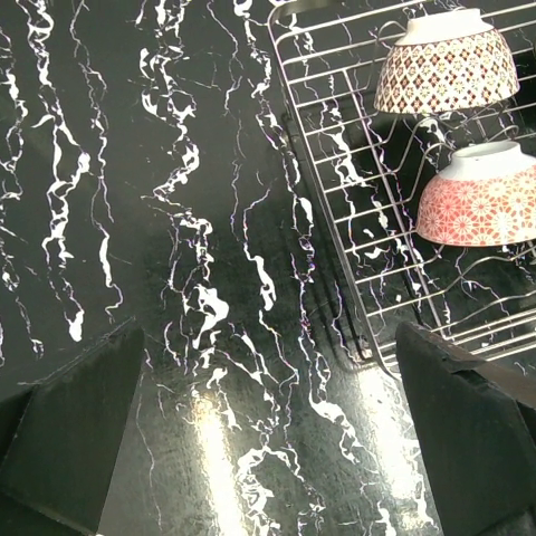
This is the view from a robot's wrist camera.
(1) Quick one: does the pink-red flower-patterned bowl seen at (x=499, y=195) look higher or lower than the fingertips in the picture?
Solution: higher
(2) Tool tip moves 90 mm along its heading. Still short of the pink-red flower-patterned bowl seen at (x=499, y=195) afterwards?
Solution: yes
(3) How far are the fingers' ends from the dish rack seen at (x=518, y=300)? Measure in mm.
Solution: 350 mm
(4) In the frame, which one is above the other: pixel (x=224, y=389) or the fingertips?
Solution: the fingertips
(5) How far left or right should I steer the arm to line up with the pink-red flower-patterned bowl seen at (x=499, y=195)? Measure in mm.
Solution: right by 160 mm
